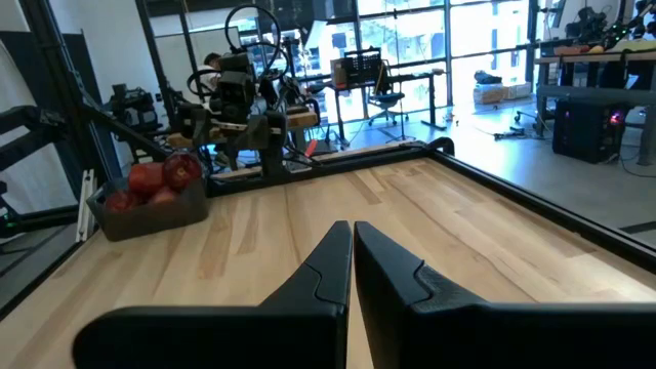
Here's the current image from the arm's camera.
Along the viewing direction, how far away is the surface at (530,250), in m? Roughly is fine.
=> approximately 0.40 metres
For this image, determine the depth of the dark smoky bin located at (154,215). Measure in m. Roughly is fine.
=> approximately 0.59 metres
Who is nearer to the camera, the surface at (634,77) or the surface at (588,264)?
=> the surface at (588,264)
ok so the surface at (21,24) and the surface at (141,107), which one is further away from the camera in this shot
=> the surface at (21,24)
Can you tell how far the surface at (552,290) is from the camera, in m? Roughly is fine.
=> approximately 0.34 metres
